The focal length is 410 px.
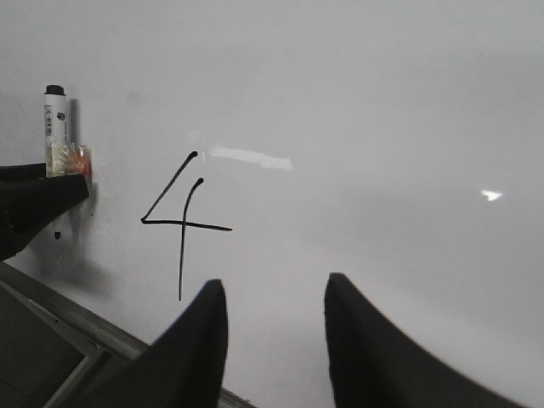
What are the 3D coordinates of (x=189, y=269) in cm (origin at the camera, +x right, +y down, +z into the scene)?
(-6.5, 5.6, 31.5)

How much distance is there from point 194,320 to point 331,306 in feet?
0.117

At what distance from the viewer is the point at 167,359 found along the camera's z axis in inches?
2.94

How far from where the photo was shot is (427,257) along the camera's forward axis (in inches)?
8.61

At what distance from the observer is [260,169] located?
0.273 metres

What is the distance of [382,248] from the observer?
232mm

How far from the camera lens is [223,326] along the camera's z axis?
108mm

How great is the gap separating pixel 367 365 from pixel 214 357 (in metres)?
0.037

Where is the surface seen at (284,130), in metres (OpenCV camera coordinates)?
(0.006, -0.041, 0.260)

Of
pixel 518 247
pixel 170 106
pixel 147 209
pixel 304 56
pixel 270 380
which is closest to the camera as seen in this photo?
pixel 518 247

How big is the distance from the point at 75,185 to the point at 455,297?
29.5cm

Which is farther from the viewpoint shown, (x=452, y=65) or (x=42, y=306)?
(x=42, y=306)

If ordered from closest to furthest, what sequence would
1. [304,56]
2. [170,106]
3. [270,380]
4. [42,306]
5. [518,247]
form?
[518,247] → [304,56] → [270,380] → [170,106] → [42,306]

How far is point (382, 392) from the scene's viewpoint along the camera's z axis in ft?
0.219

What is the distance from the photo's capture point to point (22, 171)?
0.327m

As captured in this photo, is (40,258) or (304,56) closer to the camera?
(304,56)

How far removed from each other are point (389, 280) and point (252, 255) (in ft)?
0.307

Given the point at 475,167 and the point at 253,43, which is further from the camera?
the point at 253,43

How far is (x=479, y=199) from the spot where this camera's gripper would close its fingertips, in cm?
13.4

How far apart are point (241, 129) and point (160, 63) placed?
91 mm

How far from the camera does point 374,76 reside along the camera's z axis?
0.227m

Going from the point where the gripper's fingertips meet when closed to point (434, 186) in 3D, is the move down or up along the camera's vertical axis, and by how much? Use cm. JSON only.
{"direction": "up", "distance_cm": 3.6}

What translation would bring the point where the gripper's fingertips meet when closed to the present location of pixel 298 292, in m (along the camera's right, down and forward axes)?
(0.014, 0.030, 0.146)

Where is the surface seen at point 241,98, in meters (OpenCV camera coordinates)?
(-0.022, -0.064, 0.276)

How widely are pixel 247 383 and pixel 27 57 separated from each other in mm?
359

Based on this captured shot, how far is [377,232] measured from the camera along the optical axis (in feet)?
0.763

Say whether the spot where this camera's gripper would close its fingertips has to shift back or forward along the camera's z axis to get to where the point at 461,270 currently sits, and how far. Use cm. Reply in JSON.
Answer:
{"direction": "forward", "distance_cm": 9.3}
